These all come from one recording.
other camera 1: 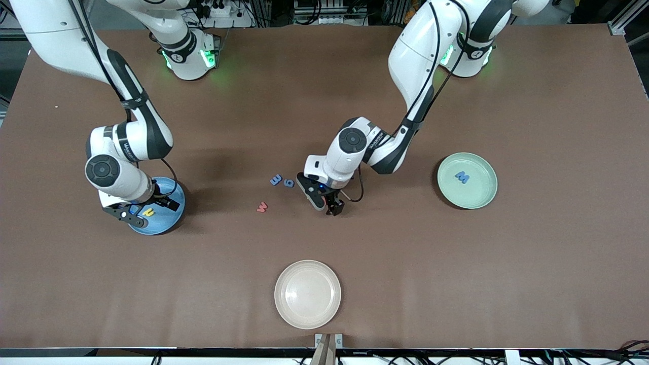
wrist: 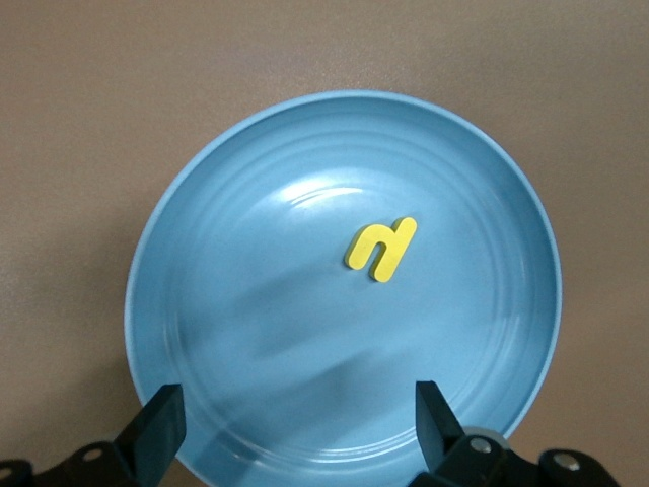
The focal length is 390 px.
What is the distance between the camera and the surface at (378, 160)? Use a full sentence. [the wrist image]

The surface at (378, 160) lies at roughly 184 millimetres from the camera.

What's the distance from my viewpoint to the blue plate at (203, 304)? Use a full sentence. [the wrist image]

The camera's distance to the blue plate at (203, 304) comes out to 179 millimetres.

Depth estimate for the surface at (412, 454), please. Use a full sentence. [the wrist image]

The surface at (412, 454) is at a depth of 202 millimetres.

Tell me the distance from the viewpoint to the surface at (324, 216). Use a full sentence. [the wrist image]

Looking through the camera, the surface at (324, 216) is about 185 millimetres away.

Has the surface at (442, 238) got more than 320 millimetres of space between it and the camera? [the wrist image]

No.

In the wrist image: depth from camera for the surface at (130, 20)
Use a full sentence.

The surface at (130, 20) is at a depth of 164 millimetres.

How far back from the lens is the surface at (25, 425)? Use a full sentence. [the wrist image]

The surface at (25, 425) is at a depth of 179 millimetres.

